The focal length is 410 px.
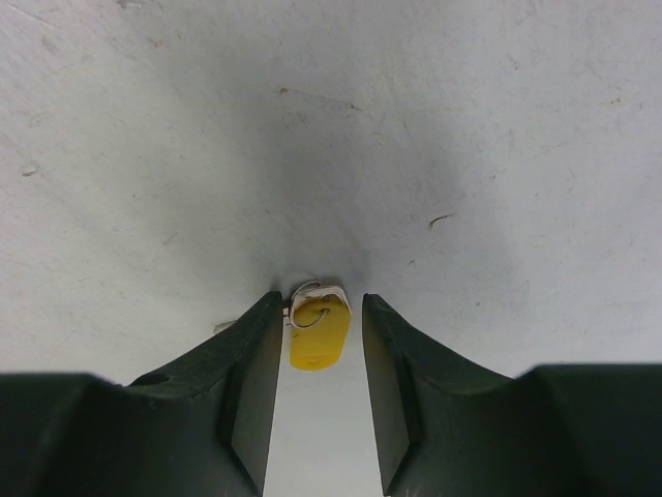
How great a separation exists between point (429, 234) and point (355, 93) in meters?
0.06

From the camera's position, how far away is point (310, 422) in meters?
0.23

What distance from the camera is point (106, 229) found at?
11.8 cm

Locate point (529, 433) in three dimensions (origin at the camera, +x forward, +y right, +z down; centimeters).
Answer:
(3.5, 1.7, 1.6)

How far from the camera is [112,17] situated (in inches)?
3.20

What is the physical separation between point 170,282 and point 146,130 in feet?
0.18

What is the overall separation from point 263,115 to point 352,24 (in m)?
0.03

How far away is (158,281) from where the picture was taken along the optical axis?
5.32 inches

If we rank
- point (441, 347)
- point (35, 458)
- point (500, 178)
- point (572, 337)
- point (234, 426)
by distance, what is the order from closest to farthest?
point (35, 458) < point (234, 426) < point (441, 347) < point (500, 178) < point (572, 337)

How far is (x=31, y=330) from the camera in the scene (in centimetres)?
14.4

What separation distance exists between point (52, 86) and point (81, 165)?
0.066 feet

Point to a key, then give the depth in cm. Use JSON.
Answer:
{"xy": [317, 335], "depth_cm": 16.0}

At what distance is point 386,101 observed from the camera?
0.335 ft

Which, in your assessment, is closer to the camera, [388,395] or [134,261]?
[388,395]

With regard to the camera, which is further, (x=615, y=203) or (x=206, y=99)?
(x=615, y=203)

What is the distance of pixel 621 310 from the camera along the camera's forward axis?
18.7 centimetres

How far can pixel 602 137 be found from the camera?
11.8 centimetres

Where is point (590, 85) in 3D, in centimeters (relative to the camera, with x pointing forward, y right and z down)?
(10.6, 6.9, -4.3)
